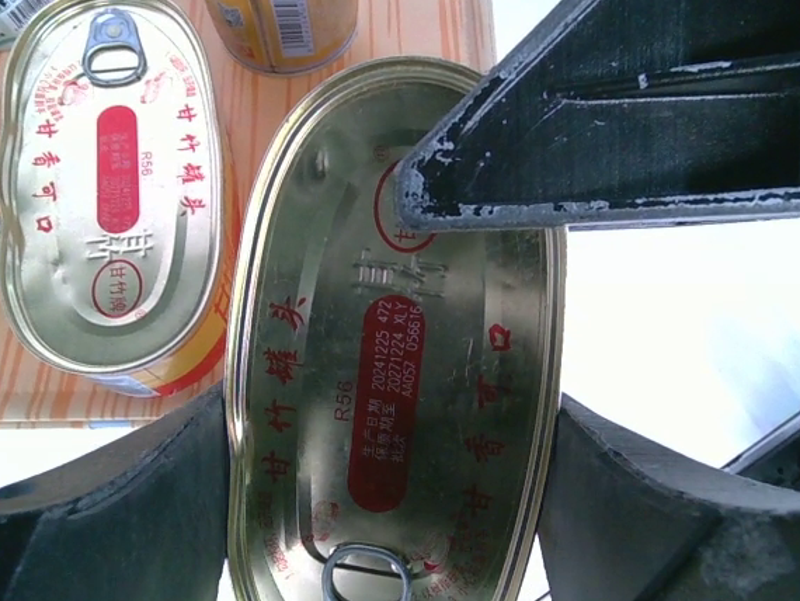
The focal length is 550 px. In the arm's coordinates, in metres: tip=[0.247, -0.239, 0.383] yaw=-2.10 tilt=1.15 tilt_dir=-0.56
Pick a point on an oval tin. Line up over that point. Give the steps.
Oval tin: pixel (393, 388)
Where the gripper would land: (381, 386)
Error right in the picture ≈ 0.002 m
Error up in the picture ≈ -0.003 m
Picture right, in the arm's axes = (cos(yaw), sin(yaw)) = (cos(-2.10), sin(-2.10)) = (-0.505, -0.863)
Picture up, in the arm's axes = (-sin(yaw), cos(yaw)) = (0.863, -0.505)
Move = error right · picture right + error up · picture up = 0.002 · (-0.505, -0.863) + (-0.003) · (0.863, -0.505) = (-0.004, 0.000) m
New position = tip + move = (0.247, -0.239) + (-0.004, 0.000) = (0.243, -0.239) m
Distance to move = √((-0.004)² + 0.000²) = 0.004 m
Lined up to begin with (within 0.02 m)? 0.004 < 0.02, so yes
